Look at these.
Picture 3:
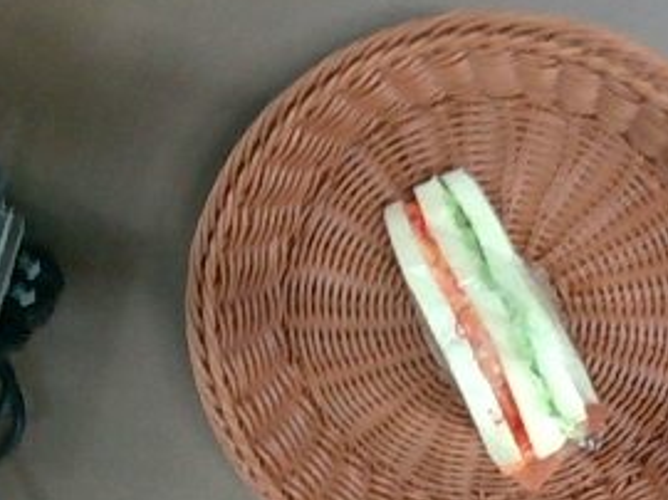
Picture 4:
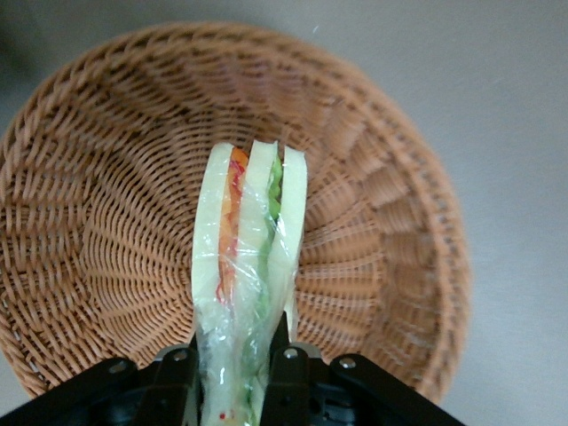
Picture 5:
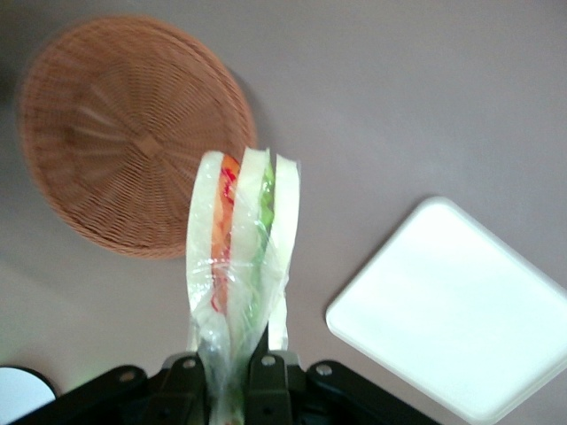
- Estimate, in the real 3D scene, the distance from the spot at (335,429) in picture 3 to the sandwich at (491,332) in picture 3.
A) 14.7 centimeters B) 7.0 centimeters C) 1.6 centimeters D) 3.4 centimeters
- A)
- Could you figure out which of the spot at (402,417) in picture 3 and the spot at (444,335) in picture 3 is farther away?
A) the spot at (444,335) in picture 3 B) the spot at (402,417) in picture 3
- B)
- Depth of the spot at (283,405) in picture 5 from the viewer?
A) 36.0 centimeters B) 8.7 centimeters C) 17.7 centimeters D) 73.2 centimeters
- B)
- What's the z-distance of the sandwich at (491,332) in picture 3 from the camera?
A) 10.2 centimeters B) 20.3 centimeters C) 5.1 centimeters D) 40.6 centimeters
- D)
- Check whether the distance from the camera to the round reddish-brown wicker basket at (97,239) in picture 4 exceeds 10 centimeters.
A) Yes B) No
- A)
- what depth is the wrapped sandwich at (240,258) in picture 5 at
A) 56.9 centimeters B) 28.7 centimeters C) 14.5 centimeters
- C)
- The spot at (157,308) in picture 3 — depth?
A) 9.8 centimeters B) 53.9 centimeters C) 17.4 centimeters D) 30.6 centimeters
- B)
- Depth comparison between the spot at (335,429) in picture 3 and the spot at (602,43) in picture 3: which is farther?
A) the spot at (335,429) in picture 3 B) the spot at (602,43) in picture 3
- A)
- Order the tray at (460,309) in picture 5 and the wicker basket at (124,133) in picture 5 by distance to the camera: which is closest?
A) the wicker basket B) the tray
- A)
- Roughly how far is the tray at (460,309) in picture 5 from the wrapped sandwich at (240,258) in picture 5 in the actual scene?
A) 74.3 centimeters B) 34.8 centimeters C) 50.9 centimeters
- C)
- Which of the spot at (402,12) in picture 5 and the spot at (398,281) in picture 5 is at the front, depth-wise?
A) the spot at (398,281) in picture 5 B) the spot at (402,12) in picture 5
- B)
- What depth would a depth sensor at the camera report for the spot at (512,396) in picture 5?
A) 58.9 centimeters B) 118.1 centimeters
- A)
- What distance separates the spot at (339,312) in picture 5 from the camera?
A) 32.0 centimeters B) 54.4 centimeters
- B)
